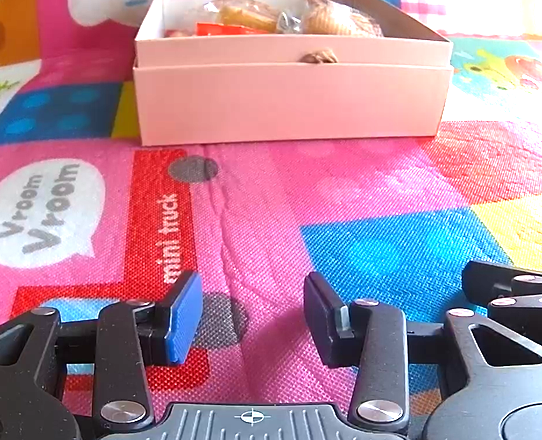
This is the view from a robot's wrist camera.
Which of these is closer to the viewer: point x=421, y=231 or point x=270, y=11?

Point x=421, y=231

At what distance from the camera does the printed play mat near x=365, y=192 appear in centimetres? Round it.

23 cm

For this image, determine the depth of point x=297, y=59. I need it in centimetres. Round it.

24 cm

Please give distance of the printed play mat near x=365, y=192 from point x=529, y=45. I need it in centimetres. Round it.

42 cm

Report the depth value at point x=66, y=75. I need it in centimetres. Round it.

34 cm

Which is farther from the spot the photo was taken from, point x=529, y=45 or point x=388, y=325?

Point x=529, y=45

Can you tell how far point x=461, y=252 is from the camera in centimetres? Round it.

20 cm

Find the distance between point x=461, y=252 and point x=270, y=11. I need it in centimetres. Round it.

24 cm

